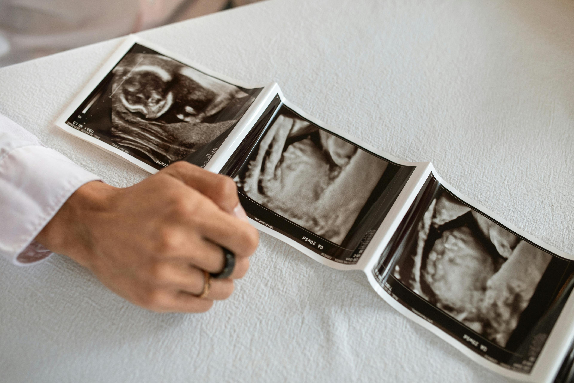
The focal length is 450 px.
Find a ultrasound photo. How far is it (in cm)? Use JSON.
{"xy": [160, 107], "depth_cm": 22.9}
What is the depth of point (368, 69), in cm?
25.4
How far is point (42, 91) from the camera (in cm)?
23.5
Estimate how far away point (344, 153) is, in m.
0.22
